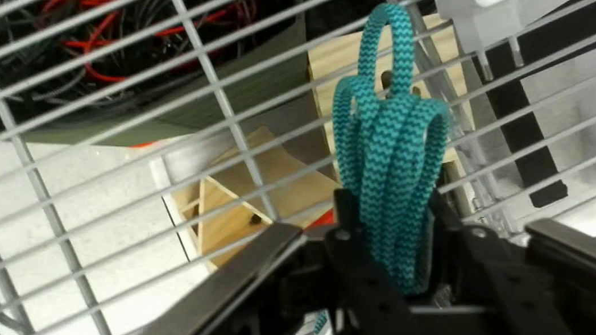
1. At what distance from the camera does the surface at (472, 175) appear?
Around 24.2cm.
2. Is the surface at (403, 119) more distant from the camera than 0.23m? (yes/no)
No.
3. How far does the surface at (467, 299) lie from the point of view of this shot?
Around 10.4cm.
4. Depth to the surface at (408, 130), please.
Around 13.8cm.
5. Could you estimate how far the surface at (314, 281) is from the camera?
Around 11.7cm.
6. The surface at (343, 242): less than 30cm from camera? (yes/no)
Yes.
